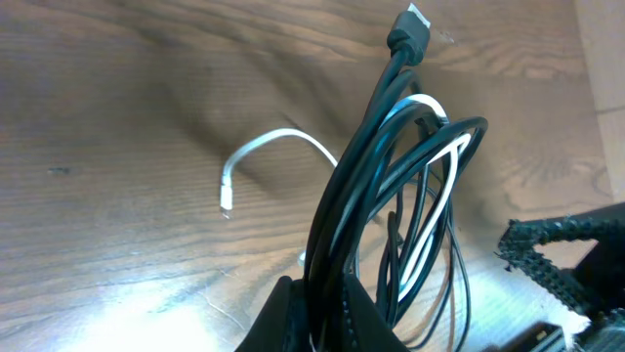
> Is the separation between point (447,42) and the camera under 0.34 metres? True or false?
false
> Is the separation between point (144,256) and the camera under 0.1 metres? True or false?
false
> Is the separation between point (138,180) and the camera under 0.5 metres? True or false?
true
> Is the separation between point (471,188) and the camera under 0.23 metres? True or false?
false
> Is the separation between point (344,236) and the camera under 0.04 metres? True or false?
false
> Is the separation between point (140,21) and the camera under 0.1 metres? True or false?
false
